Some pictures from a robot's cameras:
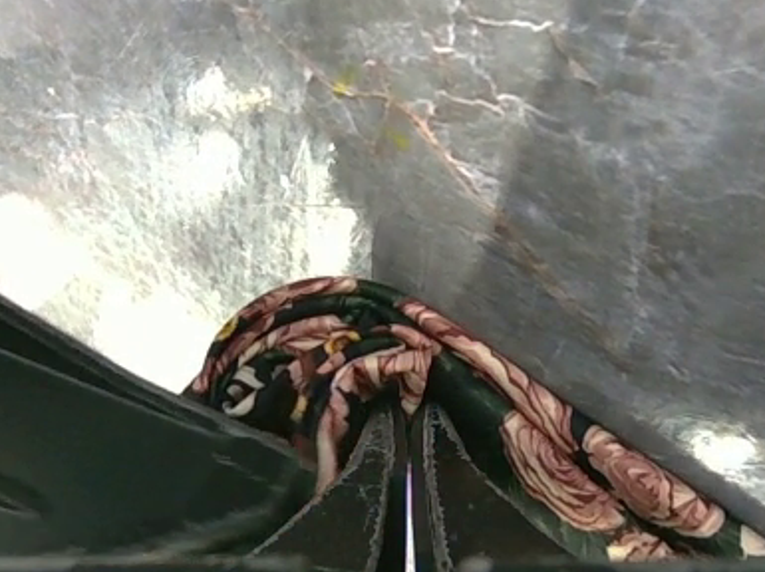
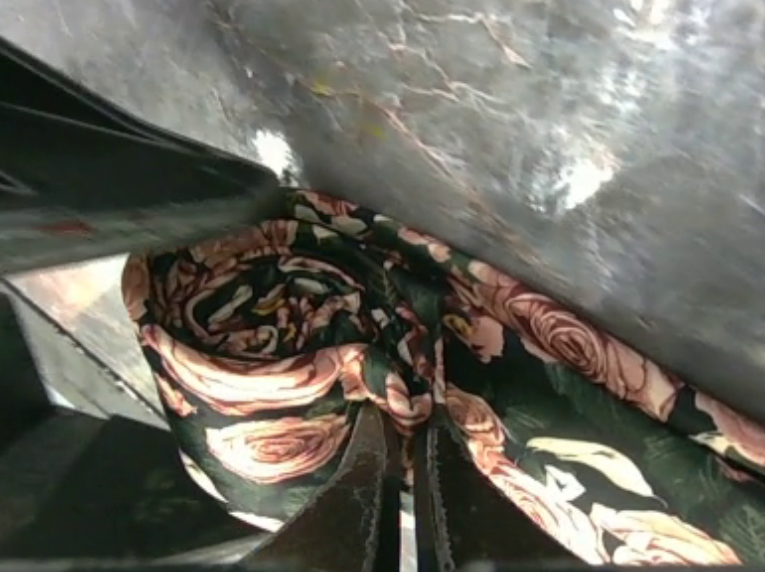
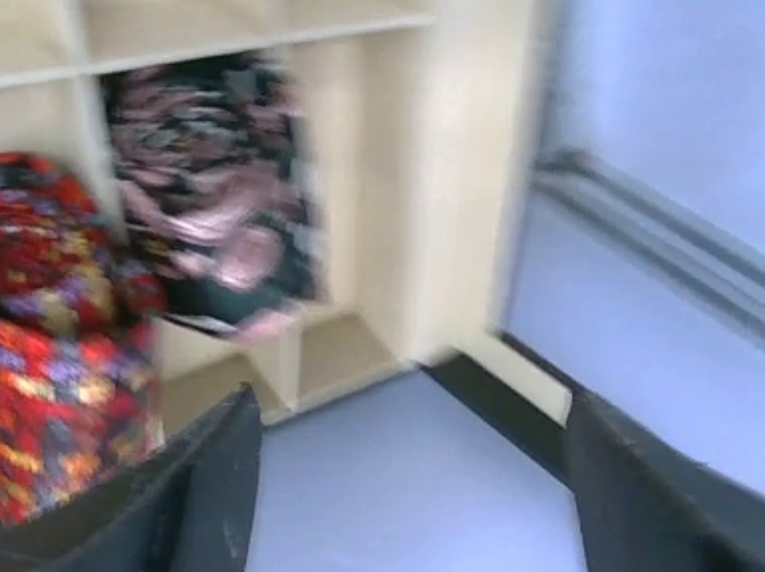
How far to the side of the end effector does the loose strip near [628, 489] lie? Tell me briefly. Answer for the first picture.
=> 3.4 cm right or so.
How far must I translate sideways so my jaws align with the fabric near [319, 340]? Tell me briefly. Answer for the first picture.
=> Around 1.7 cm left.
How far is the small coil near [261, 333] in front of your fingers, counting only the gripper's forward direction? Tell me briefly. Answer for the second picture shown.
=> About 0.7 cm.
